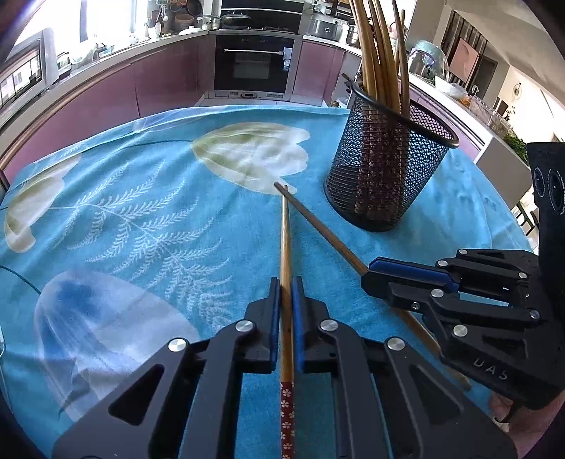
### I'd like to know which is nearer the camera: pixel (329, 304) or pixel (179, 166).
a) pixel (329, 304)
b) pixel (179, 166)
a

### Which is farther away in this picture, pixel (130, 222) or pixel (161, 71)?
a) pixel (130, 222)
b) pixel (161, 71)
b

### Which of pixel (322, 225) and pixel (299, 378) is the camera farther from?
a) pixel (322, 225)
b) pixel (299, 378)
a

